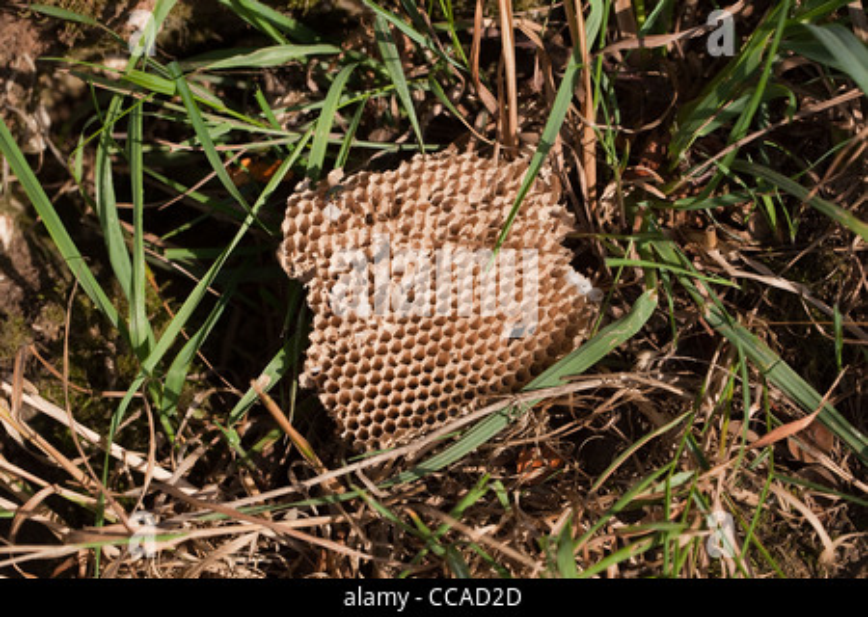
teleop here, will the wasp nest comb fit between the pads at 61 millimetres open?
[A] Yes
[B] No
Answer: B
